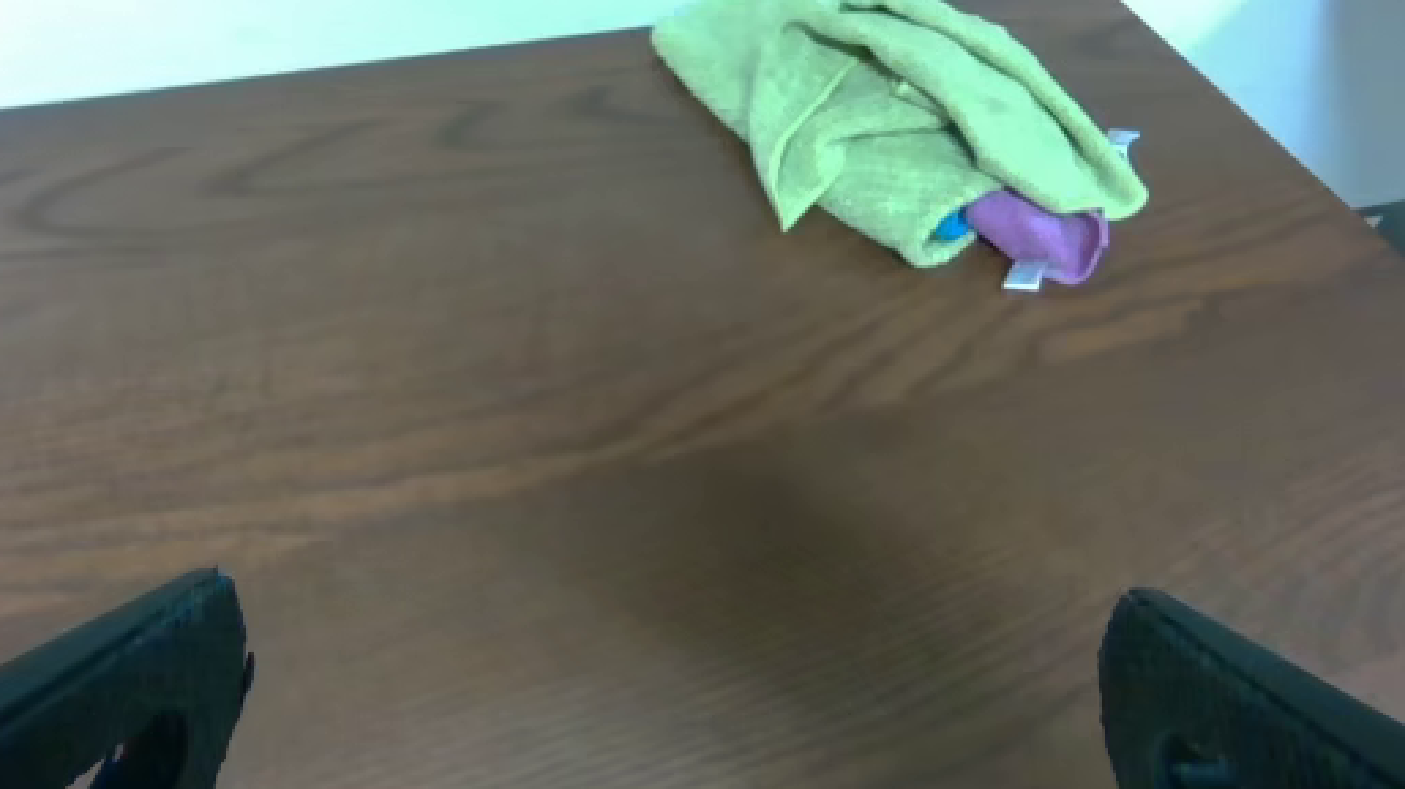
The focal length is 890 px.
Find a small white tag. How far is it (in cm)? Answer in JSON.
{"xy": [1021, 279], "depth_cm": 48.9}
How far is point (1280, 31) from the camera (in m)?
0.904
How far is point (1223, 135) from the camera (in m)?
0.608
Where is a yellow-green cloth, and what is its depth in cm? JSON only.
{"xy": [896, 110], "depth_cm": 49.8}
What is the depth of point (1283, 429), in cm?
45.4
